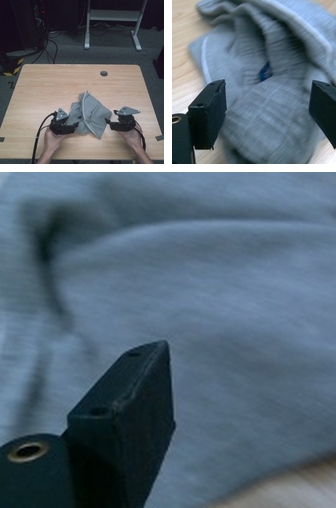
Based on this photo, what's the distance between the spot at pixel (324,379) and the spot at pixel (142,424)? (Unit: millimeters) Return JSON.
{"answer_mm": 104}

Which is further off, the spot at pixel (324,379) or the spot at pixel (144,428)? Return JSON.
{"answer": "spot at pixel (324,379)"}

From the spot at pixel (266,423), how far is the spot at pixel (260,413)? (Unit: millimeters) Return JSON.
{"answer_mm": 5}

